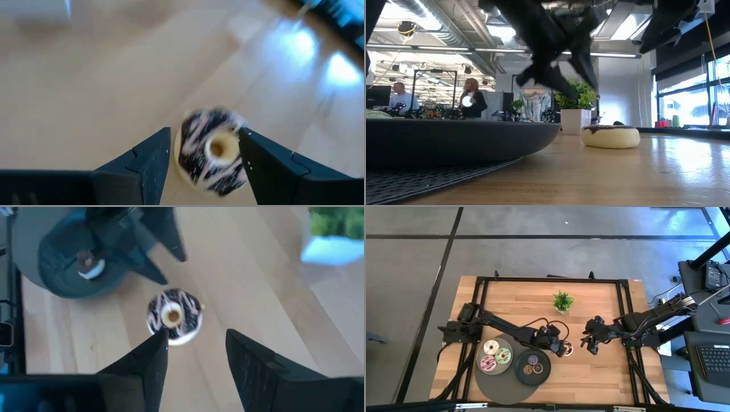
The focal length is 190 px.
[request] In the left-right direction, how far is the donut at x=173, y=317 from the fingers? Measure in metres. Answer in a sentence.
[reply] The arm's lateral step to align the jaws with the donut at x=173, y=317 is 0.022 m to the left.
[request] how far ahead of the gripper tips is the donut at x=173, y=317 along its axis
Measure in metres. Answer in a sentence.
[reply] Projected onto the approach axis, the distance from the fingertips to the donut at x=173, y=317 comes to 0.148 m.
